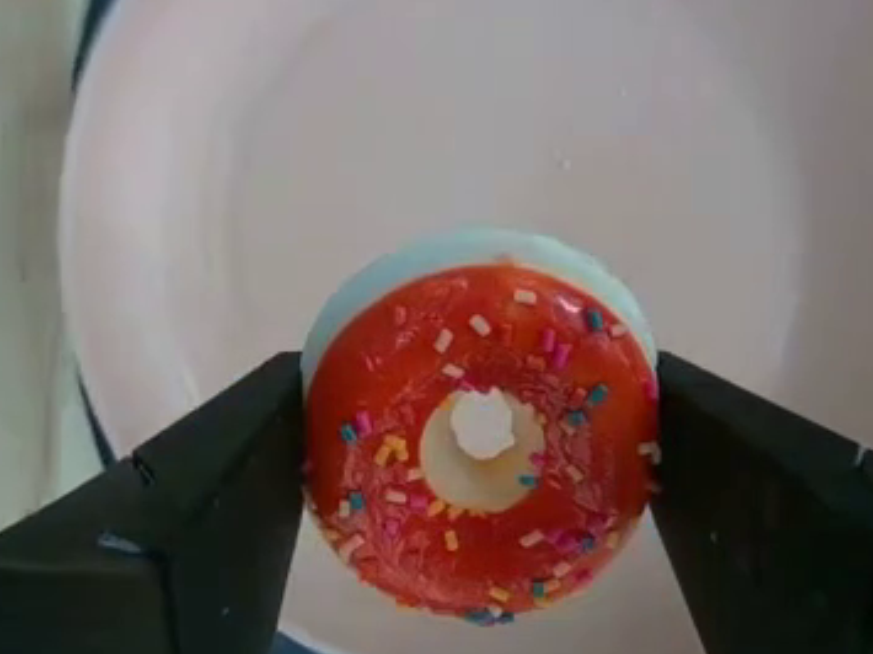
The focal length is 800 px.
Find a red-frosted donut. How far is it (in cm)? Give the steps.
Position in the image: (483, 443)
Endpoints: (483, 266), (483, 623)
Size in the image = 623 - 266 = 357 px
Physical size ≈ 4.4 cm
Depth = focal length · physical size / size in the image = 800 · 4.4 / 357 = 9.9 cm
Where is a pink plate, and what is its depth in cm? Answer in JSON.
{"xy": [370, 94], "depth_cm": 18.7}
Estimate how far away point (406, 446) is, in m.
0.094
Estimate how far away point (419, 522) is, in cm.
9.6
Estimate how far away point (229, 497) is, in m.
0.070
